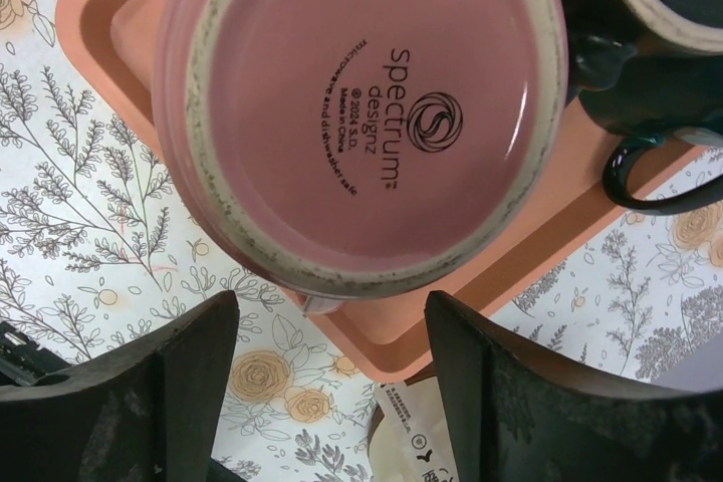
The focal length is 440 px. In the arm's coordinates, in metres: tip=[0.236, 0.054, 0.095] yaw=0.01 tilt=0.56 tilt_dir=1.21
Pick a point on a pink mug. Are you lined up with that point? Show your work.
Pink mug: at (356, 115)
Spot straight below the gripper: (296, 224)
Gap right in the image ≈ -0.004 m
Gap up in the image ≈ 0.064 m
Image right, in the arm's axes = (cos(yaw), sin(yaw)) = (cos(0.01), sin(0.01)) = (1.000, 0.010)
Image up, in the arm's axes = (-sin(yaw), cos(yaw)) = (-0.010, 1.000)
Move = gap right * image right + gap up * image up = -0.004 * (1.000, 0.010) + 0.064 * (-0.010, 1.000) = (-0.005, 0.064) m
Target = tip + move = (0.236, 0.054) + (-0.005, 0.064) = (0.231, 0.118) m
Length of the move = sqrt((-0.005)^2 + 0.064^2) = 0.064 m
Lined up (within 0.02 m)? 0.064 >= 0.02, so no
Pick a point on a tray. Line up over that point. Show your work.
Tray: at (375, 328)
Spot straight below the gripper: (296, 224)
Gap right in the image ≈ 0.039 m
Gap up in the image ≈ -0.059 m
Image right, in the arm's axes = (cos(yaw), sin(yaw)) = (cos(0.01), sin(0.01)) = (1.000, 0.010)
Image up, in the arm's axes = (-sin(yaw), cos(yaw)) = (-0.010, 1.000)
Move = gap right * image right + gap up * image up = 0.039 * (1.000, 0.010) + (-0.059) * (-0.010, 1.000) = (0.040, -0.059) m
Target = tip + move = (0.236, 0.054) + (0.040, -0.059) = (0.276, -0.005) m
Length of the move = sqrt(0.040^2 + (-0.059)^2) = 0.071 m
Lined up before moving (within 0.02 m)? 0.071 >= 0.02, so no
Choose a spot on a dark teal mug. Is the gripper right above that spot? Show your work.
Dark teal mug: at (676, 97)
Spot straight below the gripper: (296, 224)
Gap right in the image ≈ 0.142 m
Gap up in the image ≈ 0.064 m
Image right, in the arm's axes = (cos(yaw), sin(yaw)) = (cos(0.01), sin(0.01)) = (1.000, 0.010)
Image up, in the arm's axes = (-sin(yaw), cos(yaw)) = (-0.010, 1.000)
Move = gap right * image right + gap up * image up = 0.142 * (1.000, 0.010) + 0.064 * (-0.010, 1.000) = (0.141, 0.065) m
Target = tip + move = (0.236, 0.054) + (0.141, 0.065) = (0.377, 0.119) m
Length of the move = sqrt(0.141^2 + 0.065^2) = 0.155 m
Lined up (within 0.02 m)? 0.155 >= 0.02, so no
